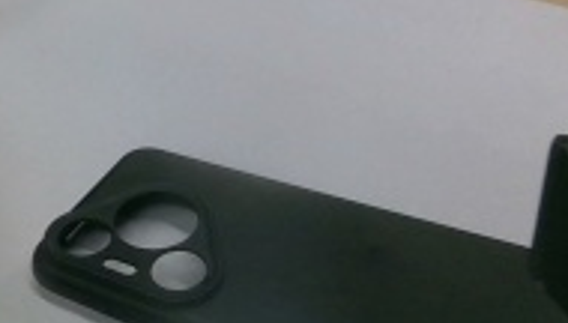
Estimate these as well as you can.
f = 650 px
Which of these two is further from the camera: the spot at pixel (31, 25), the spot at pixel (378, 246)?

the spot at pixel (31, 25)

Which of these two is further from the camera: the spot at pixel (100, 76), the spot at pixel (64, 231)?

the spot at pixel (100, 76)

Which of these two is further from the camera: the spot at pixel (303, 273), the spot at pixel (16, 127)?

the spot at pixel (16, 127)

Checking: how far is the spot at pixel (127, 306) from my camera right now? In millimeters, please.

~198mm

From the spot at pixel (127, 306), how far is the spot at pixel (378, 246)? In millimeters, please.

~85mm

